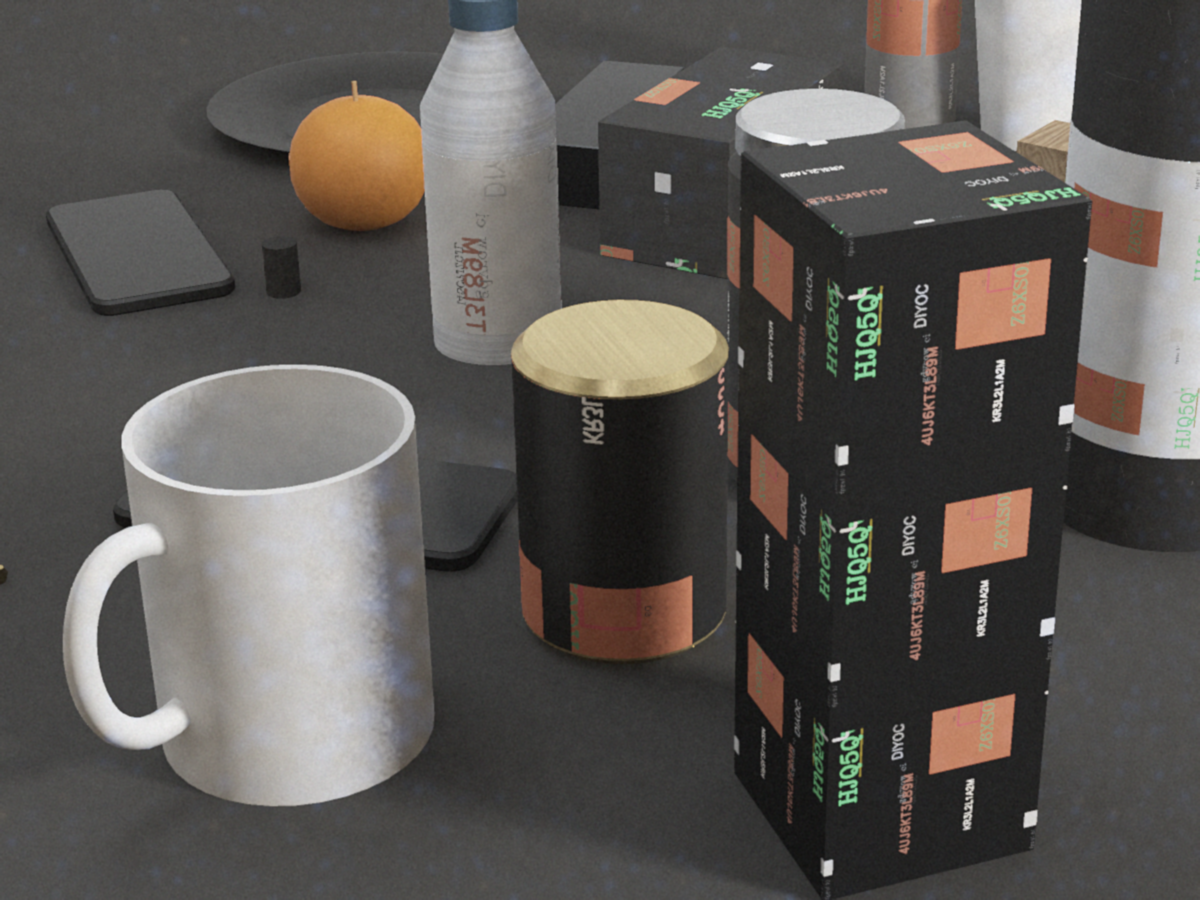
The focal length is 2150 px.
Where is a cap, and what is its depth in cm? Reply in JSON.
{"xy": [281, 267], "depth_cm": 103.9}
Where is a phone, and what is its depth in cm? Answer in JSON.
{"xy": [138, 252], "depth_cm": 108.3}
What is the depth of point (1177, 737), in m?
0.705
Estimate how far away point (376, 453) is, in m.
0.710
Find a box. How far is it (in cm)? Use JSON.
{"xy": [901, 494], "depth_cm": 57.8}
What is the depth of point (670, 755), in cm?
70.2
